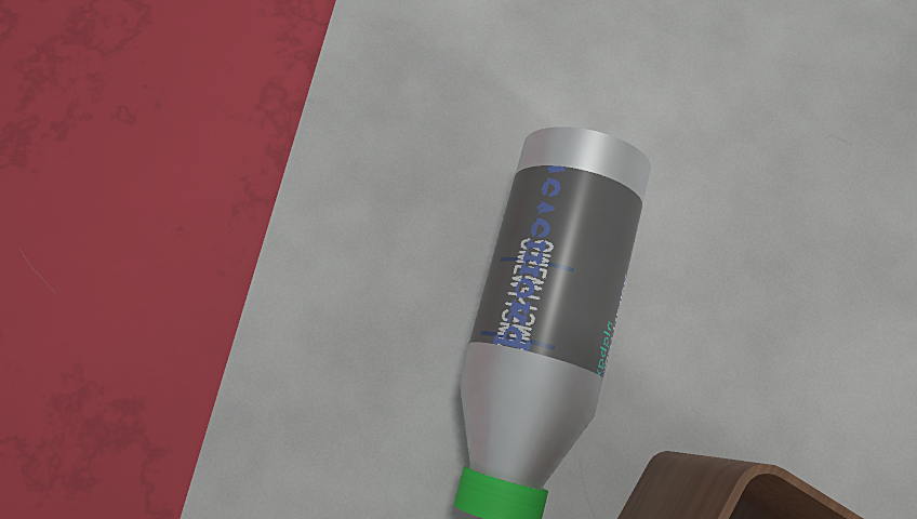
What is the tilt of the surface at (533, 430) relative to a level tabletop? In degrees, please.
25
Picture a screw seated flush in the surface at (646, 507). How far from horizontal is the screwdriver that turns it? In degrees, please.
0
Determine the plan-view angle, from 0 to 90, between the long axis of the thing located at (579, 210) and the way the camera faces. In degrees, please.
16
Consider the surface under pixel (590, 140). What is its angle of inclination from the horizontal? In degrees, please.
5
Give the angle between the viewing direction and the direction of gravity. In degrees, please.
13
